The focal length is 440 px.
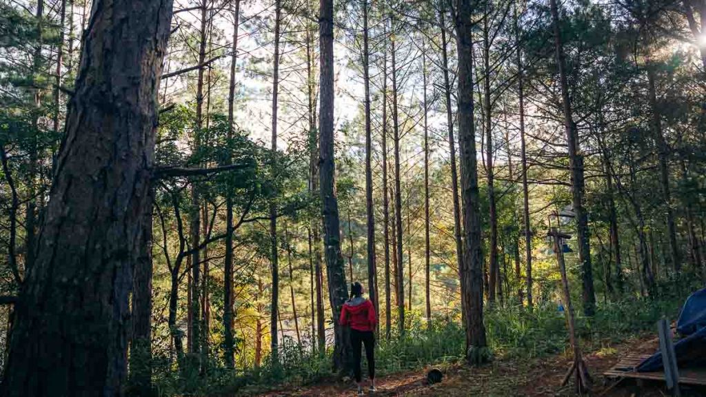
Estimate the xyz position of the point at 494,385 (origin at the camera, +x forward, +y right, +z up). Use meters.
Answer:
(6.40, 2.07, -2.73)

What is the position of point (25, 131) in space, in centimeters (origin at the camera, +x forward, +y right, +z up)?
(827, -617, 126)

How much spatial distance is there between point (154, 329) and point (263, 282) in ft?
45.1

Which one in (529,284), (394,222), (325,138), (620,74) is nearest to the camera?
(325,138)

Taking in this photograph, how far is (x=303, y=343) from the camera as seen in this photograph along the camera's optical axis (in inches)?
360

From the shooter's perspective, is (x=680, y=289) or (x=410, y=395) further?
(x=680, y=289)

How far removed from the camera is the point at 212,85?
15.4 metres

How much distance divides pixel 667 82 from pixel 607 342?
7791mm

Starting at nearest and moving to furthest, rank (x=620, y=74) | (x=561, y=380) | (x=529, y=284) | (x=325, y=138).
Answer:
(x=561, y=380) < (x=325, y=138) < (x=620, y=74) < (x=529, y=284)

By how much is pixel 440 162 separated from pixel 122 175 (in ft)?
61.5

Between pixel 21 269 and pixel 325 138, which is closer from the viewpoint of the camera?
pixel 325 138

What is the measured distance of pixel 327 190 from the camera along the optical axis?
833 centimetres

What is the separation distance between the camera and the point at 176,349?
858cm

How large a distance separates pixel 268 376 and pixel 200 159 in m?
4.33

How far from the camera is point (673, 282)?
41.2 feet

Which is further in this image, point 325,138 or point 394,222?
point 394,222

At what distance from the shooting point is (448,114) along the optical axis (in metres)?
14.5

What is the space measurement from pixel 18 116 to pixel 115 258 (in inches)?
353

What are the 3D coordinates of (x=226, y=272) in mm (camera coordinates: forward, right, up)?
(11828, -3412, -1999)

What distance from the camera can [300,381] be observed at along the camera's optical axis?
26.2 feet

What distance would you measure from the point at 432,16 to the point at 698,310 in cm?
834

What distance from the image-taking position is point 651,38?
1255cm

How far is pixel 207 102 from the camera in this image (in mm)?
15328
